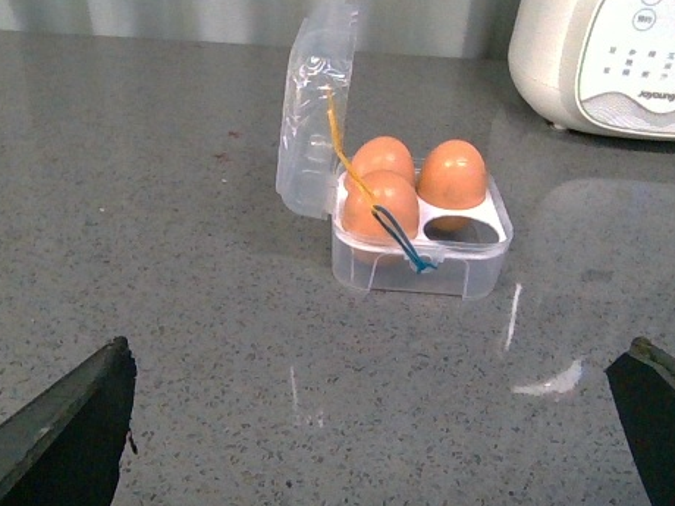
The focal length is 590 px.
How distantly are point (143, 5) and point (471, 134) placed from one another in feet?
1.54

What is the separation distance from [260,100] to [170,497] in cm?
43.8

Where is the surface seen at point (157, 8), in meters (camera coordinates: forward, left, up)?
(0.732, 0.230, 0.314)

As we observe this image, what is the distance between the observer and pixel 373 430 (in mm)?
252

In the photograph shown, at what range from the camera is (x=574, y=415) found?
0.27m

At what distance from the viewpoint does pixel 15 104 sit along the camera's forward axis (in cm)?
53.6

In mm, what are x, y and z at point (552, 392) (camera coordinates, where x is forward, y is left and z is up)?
(277, -100, -65)

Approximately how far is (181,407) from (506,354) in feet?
0.52

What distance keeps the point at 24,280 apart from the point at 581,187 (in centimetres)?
39.5

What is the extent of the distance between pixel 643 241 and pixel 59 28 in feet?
2.41

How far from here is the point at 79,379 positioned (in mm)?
85

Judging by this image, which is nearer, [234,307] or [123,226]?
[234,307]

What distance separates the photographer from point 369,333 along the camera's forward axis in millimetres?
302

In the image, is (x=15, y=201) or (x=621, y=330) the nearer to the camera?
(x=621, y=330)

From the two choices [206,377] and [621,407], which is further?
[206,377]

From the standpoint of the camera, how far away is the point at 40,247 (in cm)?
34.8

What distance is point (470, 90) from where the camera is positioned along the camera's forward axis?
2.119 ft

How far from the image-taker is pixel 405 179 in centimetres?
33.0

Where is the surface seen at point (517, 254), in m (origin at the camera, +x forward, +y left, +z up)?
(0.373, -0.113, -0.001)

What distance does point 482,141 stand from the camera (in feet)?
1.71

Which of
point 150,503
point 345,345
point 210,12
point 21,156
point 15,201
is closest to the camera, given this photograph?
point 150,503

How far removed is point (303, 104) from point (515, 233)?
0.18 metres

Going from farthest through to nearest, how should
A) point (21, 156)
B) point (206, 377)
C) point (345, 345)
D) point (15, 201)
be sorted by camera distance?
point (21, 156), point (15, 201), point (345, 345), point (206, 377)
